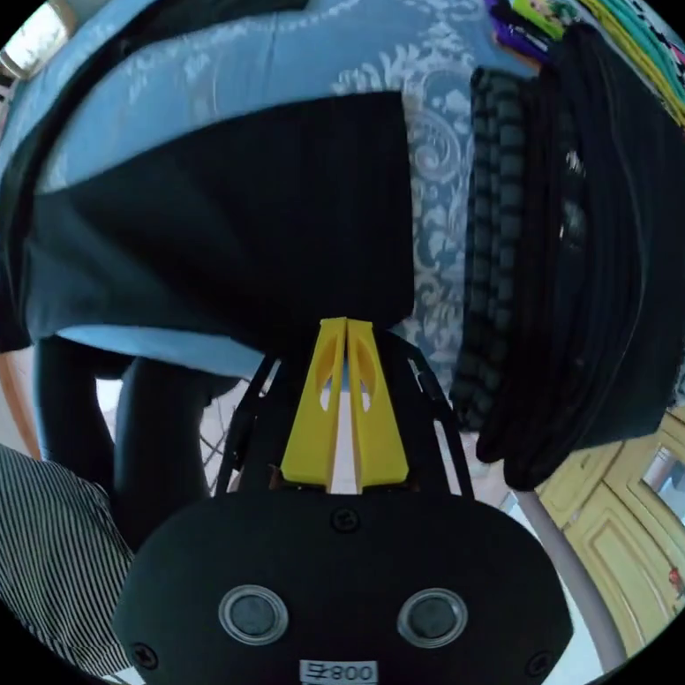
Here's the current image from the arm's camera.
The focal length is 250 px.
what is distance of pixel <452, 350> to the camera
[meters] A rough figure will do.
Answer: Roughly 0.33 meters.
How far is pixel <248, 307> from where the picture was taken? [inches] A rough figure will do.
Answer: Roughly 14 inches.
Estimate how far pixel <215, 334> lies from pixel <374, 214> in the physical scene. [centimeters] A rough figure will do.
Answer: Roughly 31 centimeters.
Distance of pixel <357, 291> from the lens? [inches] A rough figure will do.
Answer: Roughly 12 inches.
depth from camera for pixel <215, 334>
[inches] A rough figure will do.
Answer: Roughly 15 inches.
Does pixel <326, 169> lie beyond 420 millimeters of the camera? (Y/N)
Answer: N.
